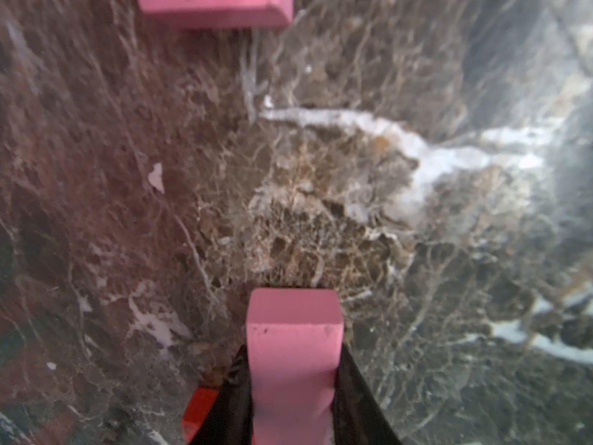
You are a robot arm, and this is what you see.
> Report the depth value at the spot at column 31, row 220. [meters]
Close to 0.096 metres.
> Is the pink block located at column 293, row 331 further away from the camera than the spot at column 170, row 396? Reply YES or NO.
NO
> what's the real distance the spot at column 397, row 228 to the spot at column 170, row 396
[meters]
Around 0.137 metres.
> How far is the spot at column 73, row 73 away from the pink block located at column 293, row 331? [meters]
About 0.094 metres apart.
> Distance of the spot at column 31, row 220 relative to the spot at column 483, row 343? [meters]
Around 0.171 metres, point to point.
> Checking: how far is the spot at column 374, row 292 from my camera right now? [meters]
I'd say 0.083 metres.
